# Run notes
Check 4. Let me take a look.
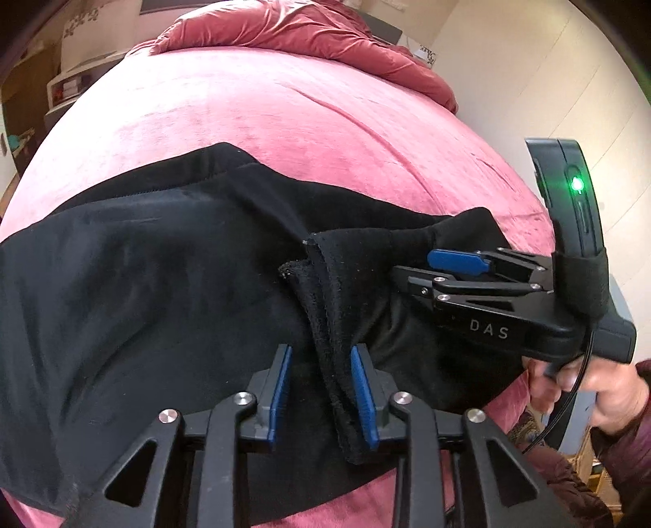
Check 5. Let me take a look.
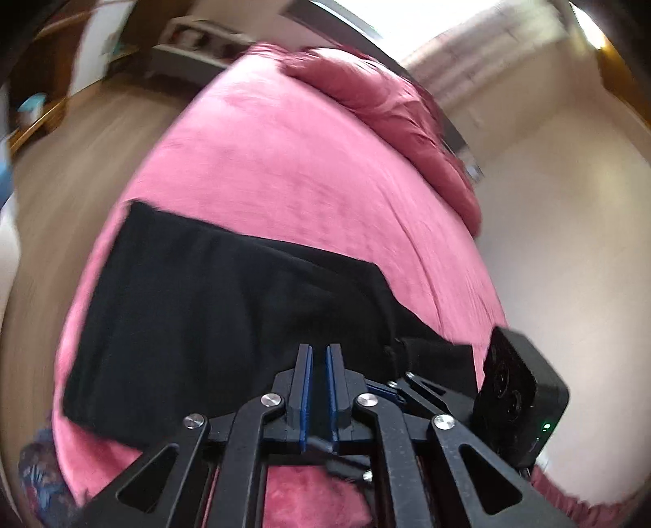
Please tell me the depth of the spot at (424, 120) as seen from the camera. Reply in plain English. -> Roughly 113.4 centimetres from the viewpoint.
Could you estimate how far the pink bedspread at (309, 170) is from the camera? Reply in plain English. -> 41.6 centimetres.
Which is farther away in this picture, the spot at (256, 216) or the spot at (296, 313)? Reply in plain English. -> The spot at (256, 216) is further away.
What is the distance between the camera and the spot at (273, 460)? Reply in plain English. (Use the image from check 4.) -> Roughly 10.4 centimetres.
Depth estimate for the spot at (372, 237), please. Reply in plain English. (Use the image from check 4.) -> That's 16.3 centimetres.
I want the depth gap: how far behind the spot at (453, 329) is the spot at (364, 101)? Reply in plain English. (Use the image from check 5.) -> About 30.6 centimetres.
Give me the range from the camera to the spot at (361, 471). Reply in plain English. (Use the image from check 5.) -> About 11.7 centimetres from the camera.
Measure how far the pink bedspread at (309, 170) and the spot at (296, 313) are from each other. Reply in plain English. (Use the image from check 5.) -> My estimate is 29.0 centimetres.
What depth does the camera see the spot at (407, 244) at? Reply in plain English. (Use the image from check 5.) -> Estimated at 53.9 centimetres.
